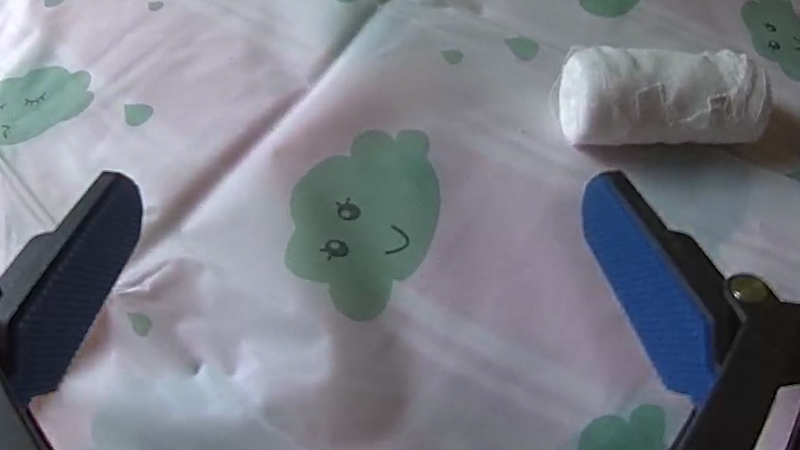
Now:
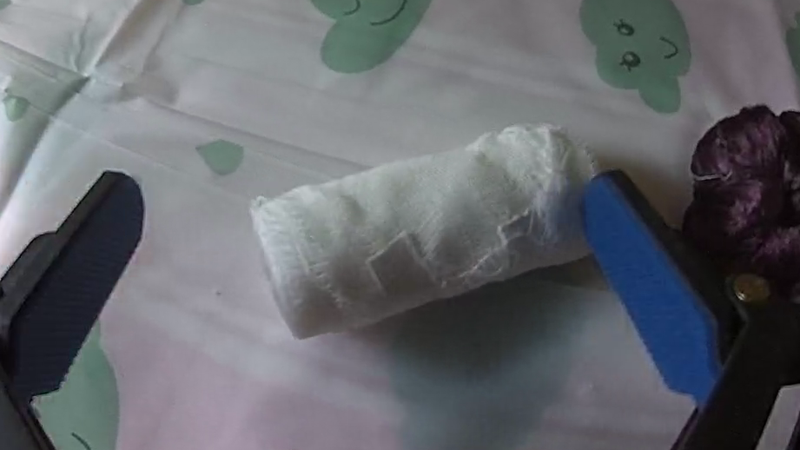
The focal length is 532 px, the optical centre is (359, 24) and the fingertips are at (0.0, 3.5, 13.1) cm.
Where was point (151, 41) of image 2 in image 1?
out of view
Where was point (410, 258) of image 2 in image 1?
[658, 100]
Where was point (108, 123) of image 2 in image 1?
[431, 16]
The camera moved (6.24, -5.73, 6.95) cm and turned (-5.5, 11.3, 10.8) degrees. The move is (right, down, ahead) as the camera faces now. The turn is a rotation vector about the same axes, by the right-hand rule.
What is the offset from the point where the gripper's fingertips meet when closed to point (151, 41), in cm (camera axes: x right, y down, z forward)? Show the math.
Same point in image 1: out of view, so can't triangulate
Depth by eye: about 18.0 cm
Right of the camera: about -7.4 cm
Down from the camera: about 0.6 cm
From the fingertips = (right, down, depth) - fingertips = (-7.4, 0.6, 18.0) - (0.0, 3.5, 13.1) = (-7.4, -2.9, 4.9) cm
Is that point where the fingertips would close? no
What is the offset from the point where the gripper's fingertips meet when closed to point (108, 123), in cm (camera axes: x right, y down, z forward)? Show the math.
Same point in image 1: (431, 16)
Lens distortion: too large to triangulate
Depth by eye: about 15.5 cm
Right of the camera: about -8.1 cm
Down from the camera: about 3.2 cm
From the fingertips = (right, down, depth) - fingertips = (-8.1, 3.2, 15.5) - (0.0, 3.5, 13.1) = (-8.1, -0.3, 2.4) cm
Is that point where the fingertips would close? no
